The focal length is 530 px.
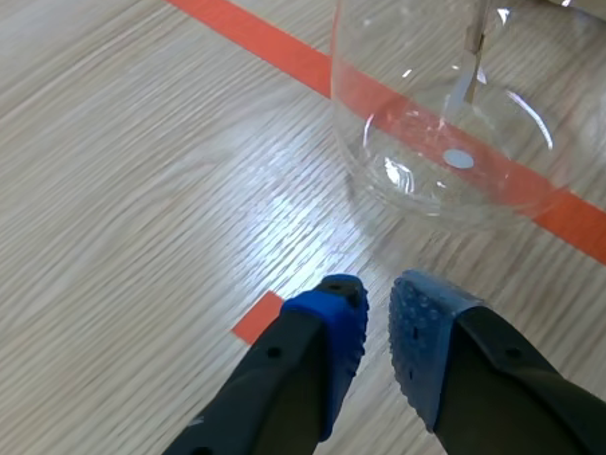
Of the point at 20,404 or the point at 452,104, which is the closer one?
the point at 20,404

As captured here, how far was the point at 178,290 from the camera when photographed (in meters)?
0.192

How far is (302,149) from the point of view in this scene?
22.1 cm

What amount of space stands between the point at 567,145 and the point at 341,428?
0.461 feet

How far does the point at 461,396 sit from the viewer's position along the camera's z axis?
10.6cm

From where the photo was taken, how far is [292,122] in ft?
0.755

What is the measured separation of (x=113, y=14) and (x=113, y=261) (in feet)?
0.504

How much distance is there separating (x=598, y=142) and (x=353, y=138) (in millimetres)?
97

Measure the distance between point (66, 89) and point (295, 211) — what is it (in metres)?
0.137

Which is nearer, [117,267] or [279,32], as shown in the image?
[117,267]

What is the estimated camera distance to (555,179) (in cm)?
19.6

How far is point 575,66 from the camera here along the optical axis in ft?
0.745

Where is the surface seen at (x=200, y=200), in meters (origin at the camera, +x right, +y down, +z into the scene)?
(-0.040, -0.010, 0.213)

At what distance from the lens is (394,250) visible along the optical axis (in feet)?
0.620

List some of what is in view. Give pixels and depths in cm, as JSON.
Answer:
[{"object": "flask", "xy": [440, 171], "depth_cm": 20.5}]

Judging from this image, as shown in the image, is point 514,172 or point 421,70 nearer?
point 514,172

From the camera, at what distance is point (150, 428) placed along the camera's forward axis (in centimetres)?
16.5

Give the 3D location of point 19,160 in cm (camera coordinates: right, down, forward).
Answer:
(-12.3, -2.9, 24.0)
